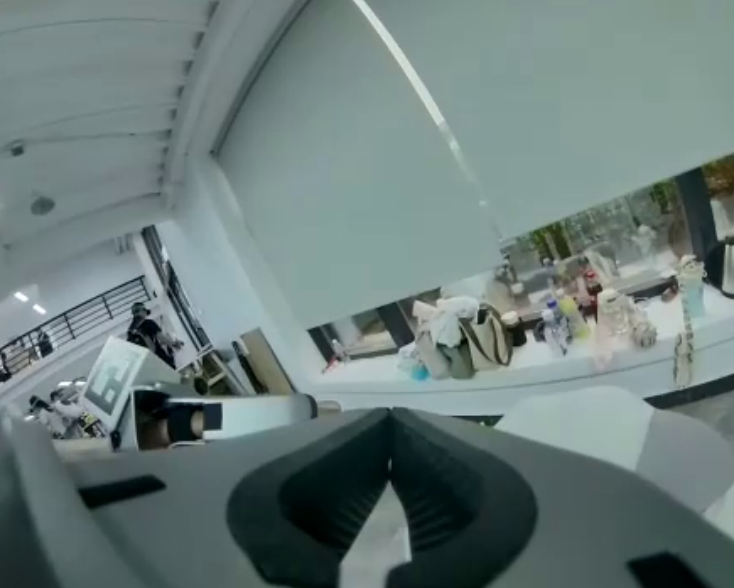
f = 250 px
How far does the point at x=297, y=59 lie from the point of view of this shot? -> 122.1cm
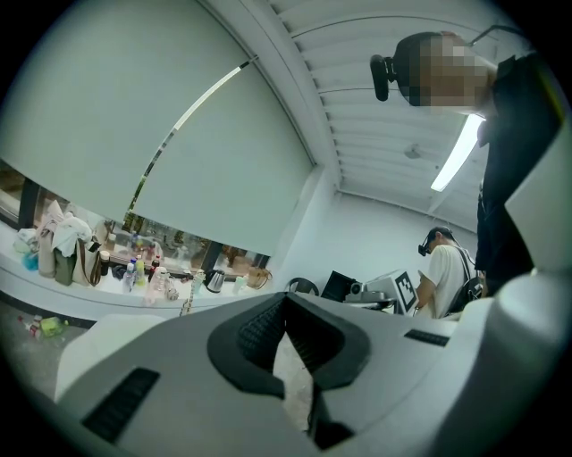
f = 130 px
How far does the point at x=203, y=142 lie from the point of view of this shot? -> 87.0cm
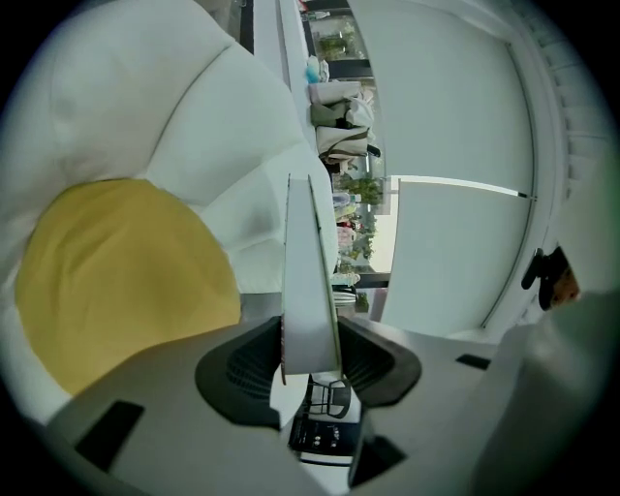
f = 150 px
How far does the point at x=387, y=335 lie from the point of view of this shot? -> 6.4cm
